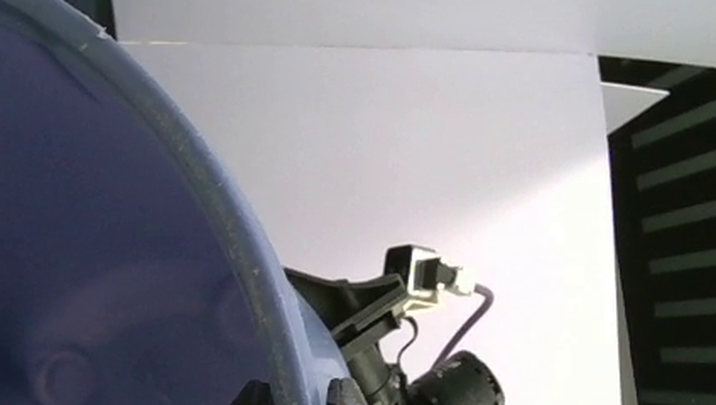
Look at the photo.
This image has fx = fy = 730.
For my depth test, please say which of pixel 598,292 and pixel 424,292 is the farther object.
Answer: Pixel 598,292.
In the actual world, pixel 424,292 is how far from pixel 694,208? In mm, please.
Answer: 1700 mm.
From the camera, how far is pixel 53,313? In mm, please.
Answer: 158 mm.
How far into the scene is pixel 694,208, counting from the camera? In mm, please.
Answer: 1996 mm.
